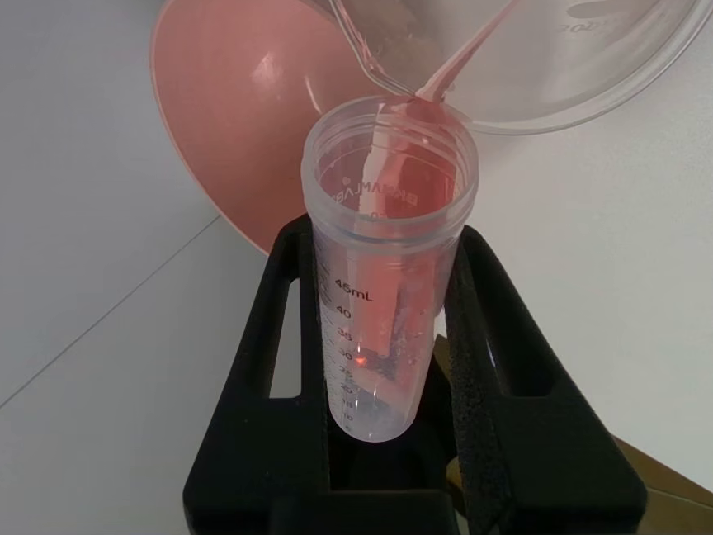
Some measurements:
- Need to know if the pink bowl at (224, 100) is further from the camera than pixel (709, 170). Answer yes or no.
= Yes
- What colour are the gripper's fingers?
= Black
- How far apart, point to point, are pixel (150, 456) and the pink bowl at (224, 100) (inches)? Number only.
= 14.6
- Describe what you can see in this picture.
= A black gripper holds a clear plastic tube with volume markings and something pink inside, above a white surface with a pink bowl and a clear round container nearby.
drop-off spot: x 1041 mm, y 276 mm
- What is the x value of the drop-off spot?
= 1041 mm
